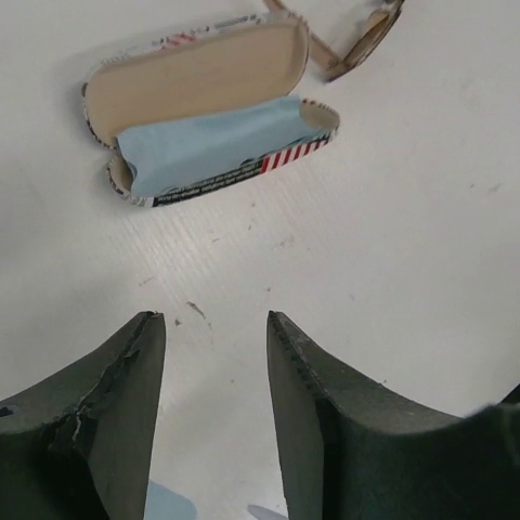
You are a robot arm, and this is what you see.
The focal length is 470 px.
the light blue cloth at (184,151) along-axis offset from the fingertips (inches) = 6.5
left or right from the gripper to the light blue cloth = left
